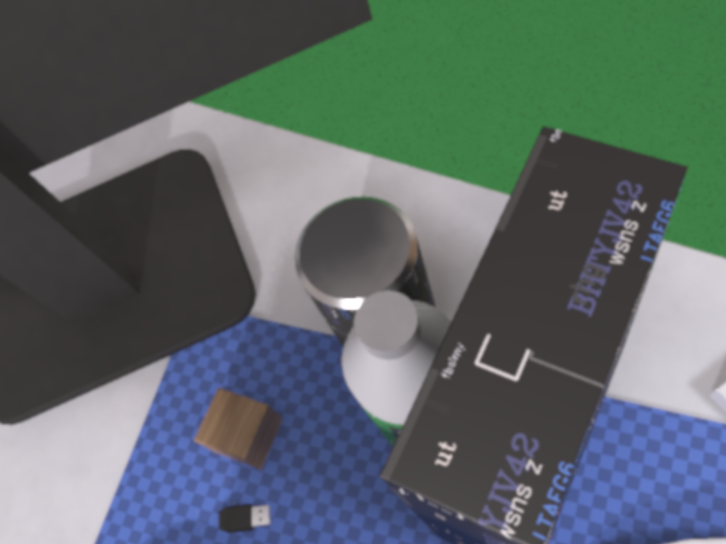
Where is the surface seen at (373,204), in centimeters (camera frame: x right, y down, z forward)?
(0.6, -4.0, 45.5)

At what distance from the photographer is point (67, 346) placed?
0.57 m

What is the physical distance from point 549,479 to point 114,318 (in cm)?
39.8

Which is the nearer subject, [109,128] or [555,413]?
[555,413]

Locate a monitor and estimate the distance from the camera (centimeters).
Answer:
(67, 79), 42.5 centimeters

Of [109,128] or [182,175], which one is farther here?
[182,175]

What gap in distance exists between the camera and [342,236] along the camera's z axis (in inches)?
17.70

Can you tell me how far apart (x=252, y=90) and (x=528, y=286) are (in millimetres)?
1585

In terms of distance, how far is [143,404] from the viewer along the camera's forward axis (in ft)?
1.81

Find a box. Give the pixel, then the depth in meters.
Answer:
(534, 349), 0.291 meters

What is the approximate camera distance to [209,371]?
551 millimetres

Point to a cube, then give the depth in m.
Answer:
[239,428], 0.488 m

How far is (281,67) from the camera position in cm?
180.5

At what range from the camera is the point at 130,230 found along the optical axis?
605mm

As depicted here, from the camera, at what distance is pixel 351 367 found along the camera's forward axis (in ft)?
1.29

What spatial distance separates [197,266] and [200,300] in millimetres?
29

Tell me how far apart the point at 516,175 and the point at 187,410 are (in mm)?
1151

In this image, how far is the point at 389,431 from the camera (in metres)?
0.43

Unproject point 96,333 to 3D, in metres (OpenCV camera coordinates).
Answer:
(-0.199, 0.046, 0.571)

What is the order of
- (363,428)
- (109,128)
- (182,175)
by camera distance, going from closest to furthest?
(109,128) → (363,428) → (182,175)
